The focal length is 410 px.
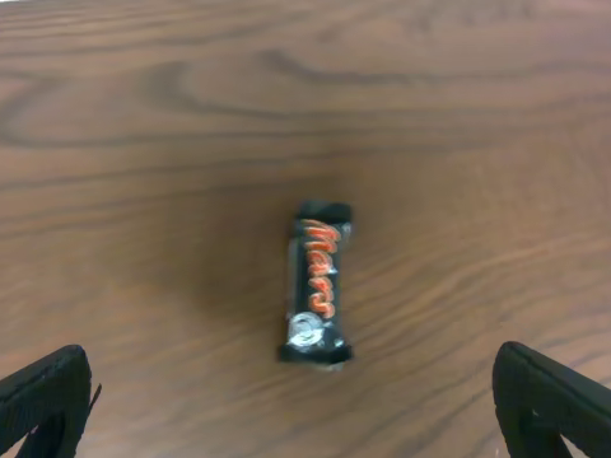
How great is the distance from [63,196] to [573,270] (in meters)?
0.298

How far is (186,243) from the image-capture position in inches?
8.60

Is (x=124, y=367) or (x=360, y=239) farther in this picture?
(x=360, y=239)

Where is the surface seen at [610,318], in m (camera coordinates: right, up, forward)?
(0.179, -0.053, 0.250)

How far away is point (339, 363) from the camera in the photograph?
203 mm

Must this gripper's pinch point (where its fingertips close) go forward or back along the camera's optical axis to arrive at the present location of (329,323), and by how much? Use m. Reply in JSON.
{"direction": "forward", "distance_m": 0.104}

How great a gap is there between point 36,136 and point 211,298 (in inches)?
5.33

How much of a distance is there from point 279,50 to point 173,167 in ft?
0.352

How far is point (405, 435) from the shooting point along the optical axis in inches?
8.19

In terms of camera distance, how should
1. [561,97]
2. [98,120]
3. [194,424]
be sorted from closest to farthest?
[194,424] < [98,120] < [561,97]

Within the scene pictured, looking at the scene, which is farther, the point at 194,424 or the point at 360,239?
the point at 360,239

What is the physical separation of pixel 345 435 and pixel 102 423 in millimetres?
116

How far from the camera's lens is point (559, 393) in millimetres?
74

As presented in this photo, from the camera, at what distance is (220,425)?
0.195m

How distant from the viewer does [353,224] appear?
0.781 ft

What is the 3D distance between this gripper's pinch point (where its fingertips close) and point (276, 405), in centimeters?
12.0

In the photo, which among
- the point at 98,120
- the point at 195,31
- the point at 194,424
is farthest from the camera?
the point at 195,31

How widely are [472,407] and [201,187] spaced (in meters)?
0.187

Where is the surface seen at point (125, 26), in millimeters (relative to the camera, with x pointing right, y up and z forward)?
(-115, 130, 256)

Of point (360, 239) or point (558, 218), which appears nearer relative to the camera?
point (360, 239)

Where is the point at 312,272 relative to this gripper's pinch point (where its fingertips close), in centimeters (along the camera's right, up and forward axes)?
(0.8, 1.3, 11.0)

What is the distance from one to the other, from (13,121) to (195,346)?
164 millimetres

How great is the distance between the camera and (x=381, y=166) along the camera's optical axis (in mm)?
254

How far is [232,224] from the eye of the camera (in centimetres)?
22.6

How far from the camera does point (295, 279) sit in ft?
0.681

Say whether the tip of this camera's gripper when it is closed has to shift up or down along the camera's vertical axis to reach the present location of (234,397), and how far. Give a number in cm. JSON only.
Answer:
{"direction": "down", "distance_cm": 4.8}

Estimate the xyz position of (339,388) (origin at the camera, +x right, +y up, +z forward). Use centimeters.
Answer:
(1.7, -8.1, 21.0)
